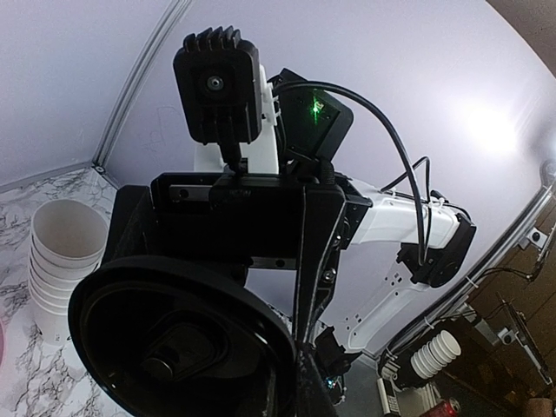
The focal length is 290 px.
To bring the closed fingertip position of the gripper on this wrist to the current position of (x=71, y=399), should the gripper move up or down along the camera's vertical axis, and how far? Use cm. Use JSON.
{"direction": "down", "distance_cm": 19.2}

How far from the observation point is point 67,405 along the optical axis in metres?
0.254

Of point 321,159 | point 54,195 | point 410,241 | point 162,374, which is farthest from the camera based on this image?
point 54,195

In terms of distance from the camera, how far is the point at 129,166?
2.419 feet

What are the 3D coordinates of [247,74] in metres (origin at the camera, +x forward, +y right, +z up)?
(0.113, -0.015, 0.059)

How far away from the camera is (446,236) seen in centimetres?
35.5

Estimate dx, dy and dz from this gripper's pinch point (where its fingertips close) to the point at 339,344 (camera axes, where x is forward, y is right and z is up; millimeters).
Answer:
(402, 101, -185)

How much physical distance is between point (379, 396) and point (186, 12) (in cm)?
110.7

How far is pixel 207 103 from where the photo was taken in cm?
12.4

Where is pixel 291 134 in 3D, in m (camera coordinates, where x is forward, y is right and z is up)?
(0.213, 0.006, 0.060)

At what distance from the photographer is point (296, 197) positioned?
6.00 inches

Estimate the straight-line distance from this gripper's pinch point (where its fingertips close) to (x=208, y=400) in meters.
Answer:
0.048

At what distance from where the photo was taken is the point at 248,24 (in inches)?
23.07

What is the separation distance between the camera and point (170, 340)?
0.099 metres

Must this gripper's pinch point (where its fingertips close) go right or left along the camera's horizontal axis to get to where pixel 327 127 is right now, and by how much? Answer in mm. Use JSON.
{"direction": "right", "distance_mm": 33}

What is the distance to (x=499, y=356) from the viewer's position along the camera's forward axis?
2.718 m

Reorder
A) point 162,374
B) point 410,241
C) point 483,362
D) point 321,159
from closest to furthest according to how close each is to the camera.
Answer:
point 162,374, point 321,159, point 410,241, point 483,362

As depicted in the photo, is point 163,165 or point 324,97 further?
point 163,165

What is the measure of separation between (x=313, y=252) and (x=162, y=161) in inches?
27.57

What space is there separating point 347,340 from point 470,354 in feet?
11.435

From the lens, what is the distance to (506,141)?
0.555 metres

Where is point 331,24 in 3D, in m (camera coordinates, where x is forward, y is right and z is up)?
(0.557, 0.107, 0.424)

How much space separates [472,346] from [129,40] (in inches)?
156.16

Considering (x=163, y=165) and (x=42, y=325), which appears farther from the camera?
(x=163, y=165)

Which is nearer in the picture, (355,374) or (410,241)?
(410,241)

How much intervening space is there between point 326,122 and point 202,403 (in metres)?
0.201

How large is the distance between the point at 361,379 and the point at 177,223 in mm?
715
